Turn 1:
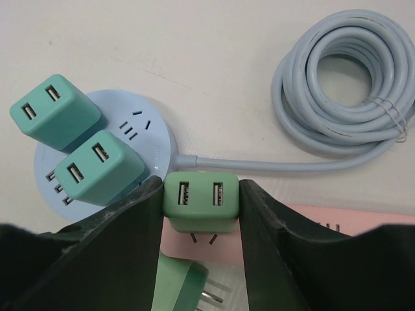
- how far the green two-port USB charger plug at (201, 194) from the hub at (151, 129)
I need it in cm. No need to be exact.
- 9 centimeters
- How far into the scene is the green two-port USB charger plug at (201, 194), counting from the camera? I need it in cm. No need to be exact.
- 13 centimeters
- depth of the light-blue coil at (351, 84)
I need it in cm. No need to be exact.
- 23 centimeters
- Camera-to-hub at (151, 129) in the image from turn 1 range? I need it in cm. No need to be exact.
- 19 centimeters
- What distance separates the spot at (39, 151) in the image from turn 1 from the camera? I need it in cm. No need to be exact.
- 20 centimeters
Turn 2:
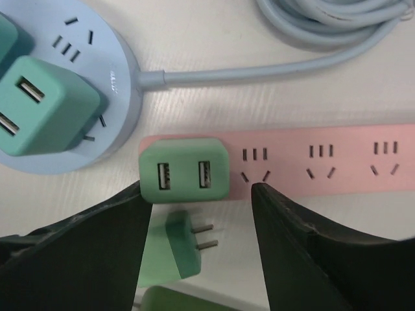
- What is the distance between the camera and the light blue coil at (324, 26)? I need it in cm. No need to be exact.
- 16 centimeters
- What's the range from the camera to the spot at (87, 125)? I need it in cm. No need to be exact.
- 15 centimeters
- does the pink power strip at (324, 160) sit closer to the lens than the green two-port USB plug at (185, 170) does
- no
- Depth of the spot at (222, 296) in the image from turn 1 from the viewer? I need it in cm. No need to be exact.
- 19 centimeters
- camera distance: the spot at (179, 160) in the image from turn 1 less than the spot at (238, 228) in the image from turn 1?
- no
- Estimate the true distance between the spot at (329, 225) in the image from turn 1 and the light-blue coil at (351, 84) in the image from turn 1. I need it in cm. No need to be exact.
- 13 centimeters
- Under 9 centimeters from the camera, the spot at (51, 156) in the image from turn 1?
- no
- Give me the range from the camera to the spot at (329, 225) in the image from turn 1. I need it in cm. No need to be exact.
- 17 centimeters
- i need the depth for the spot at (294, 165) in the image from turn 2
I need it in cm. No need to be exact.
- 16 centimeters
